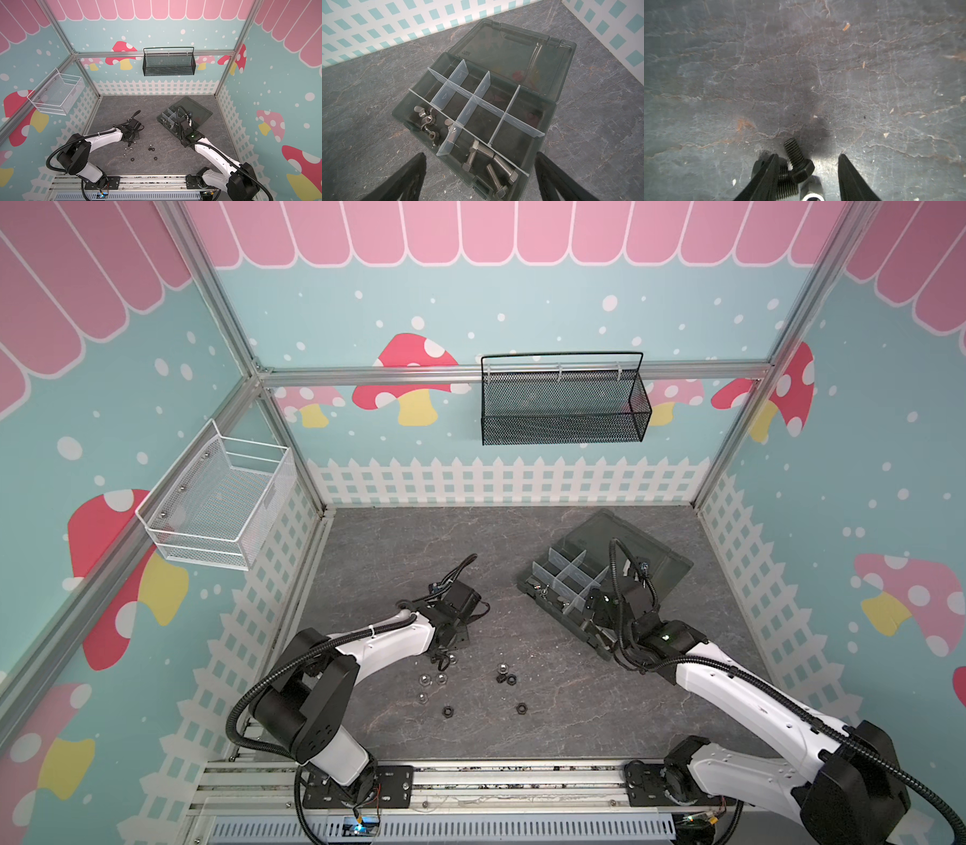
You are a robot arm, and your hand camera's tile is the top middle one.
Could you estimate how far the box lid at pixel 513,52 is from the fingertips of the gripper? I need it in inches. 12.3
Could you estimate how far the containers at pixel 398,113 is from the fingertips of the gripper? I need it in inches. 10.1
